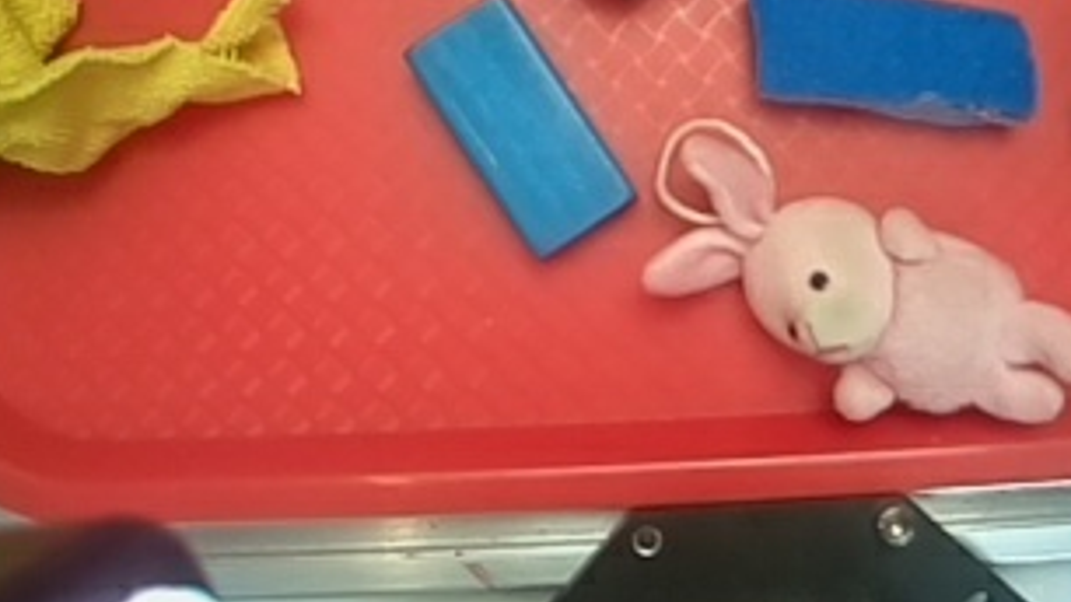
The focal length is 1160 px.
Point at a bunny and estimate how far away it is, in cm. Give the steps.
Location: (925, 323)
Edges: (659, 194), (1058, 412)
Apparent size = sqrt((1058 - 659)^2 + (412 - 194)^2) = 455 px
True size ≈ 11.0 cm
Depth = focal length * true size / apparent size = 1160 * 11.0 / 455 = 28.0 cm
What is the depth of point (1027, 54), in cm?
28.8
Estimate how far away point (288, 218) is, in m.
0.293
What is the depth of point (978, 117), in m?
0.290
